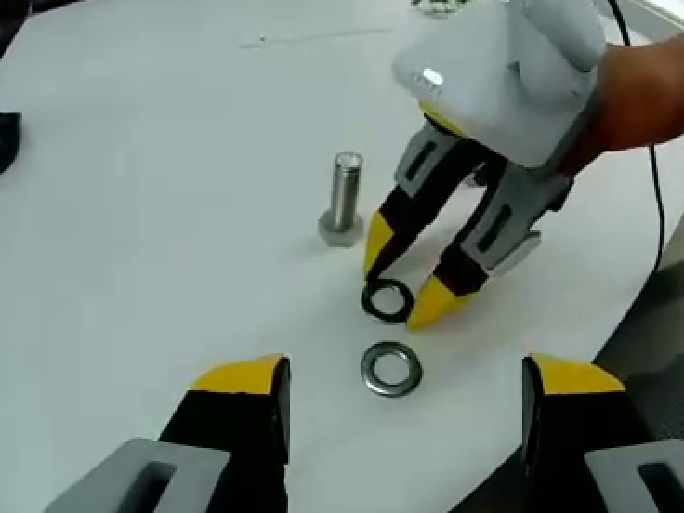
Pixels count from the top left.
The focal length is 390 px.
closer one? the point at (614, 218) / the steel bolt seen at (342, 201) steel bolt seen at (342, 201)
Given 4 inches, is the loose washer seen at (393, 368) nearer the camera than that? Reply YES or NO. NO
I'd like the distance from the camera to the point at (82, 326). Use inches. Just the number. 8.6
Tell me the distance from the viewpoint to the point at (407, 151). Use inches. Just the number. 8.8
